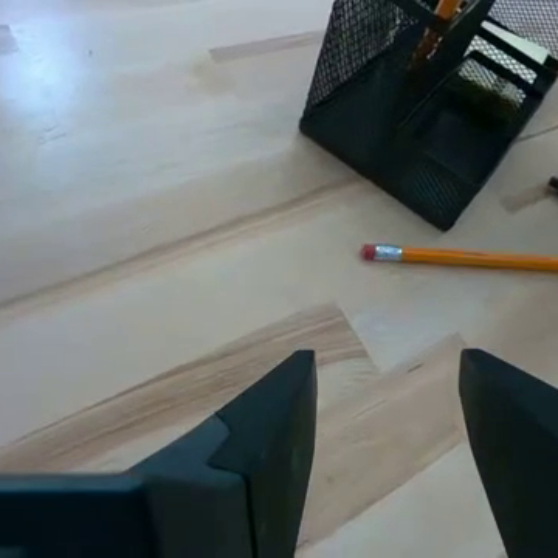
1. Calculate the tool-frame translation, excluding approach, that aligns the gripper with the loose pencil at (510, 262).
Right: 8.1cm; down: 2.8cm.
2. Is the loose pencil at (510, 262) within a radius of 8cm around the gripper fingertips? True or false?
False.
